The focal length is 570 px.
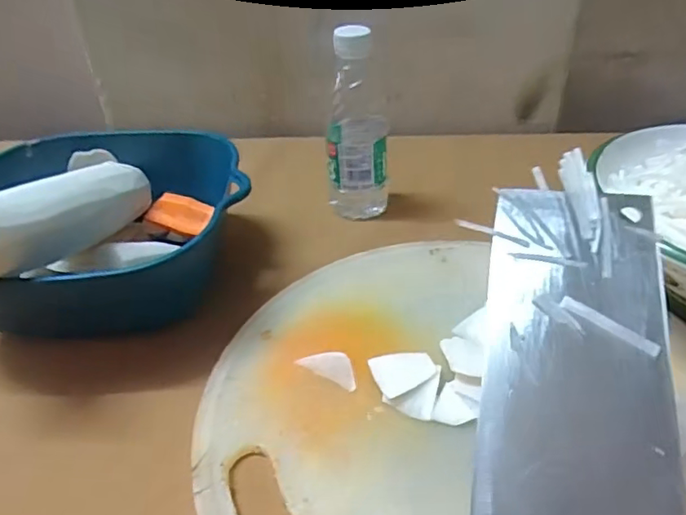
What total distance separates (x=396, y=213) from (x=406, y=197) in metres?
0.03

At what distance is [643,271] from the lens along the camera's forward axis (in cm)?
26.0

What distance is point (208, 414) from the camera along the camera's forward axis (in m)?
0.37

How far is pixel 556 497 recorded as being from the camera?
225mm

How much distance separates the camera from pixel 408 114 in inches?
28.58

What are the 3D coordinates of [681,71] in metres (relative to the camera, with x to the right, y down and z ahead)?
(0.461, -0.254, 0.745)

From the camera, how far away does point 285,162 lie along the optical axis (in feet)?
2.07

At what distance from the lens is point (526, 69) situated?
68.7cm

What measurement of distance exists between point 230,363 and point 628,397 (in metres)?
0.26

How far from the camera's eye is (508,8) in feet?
2.14

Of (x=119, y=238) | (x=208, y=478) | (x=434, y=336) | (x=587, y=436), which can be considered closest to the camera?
(x=587, y=436)

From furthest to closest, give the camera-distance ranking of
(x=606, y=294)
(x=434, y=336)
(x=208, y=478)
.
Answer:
(x=434, y=336)
(x=208, y=478)
(x=606, y=294)

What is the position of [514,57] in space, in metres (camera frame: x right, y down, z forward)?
(0.210, -0.244, 0.683)

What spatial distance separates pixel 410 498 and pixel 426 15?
54.7cm

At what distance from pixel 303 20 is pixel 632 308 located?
0.53 m

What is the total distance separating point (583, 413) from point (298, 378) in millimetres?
201

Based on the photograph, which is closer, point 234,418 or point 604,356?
point 604,356

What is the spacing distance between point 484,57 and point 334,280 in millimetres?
391

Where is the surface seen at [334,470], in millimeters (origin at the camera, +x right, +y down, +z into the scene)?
(-4, 124, 332)

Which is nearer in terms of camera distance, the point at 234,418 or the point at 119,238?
the point at 234,418

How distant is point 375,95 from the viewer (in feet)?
2.31

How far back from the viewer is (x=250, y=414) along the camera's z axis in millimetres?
366

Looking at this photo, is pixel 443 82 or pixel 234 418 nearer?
pixel 234 418
